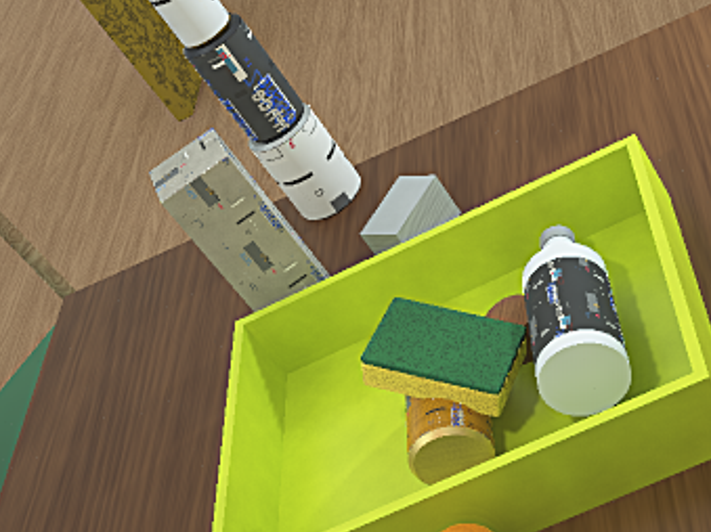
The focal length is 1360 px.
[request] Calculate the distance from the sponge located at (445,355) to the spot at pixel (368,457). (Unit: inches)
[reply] 5.7 inches
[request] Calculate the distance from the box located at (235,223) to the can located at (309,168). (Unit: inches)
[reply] 7.9 inches
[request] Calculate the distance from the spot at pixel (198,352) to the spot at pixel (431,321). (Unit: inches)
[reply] 15.5 inches
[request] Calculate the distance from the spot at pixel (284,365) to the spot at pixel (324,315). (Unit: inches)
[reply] 2.8 inches
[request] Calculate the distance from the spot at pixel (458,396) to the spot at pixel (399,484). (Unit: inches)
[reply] 4.3 inches
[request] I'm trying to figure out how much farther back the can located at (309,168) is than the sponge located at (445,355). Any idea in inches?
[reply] 14.3 inches
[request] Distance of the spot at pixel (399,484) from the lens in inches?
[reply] 43.1 inches
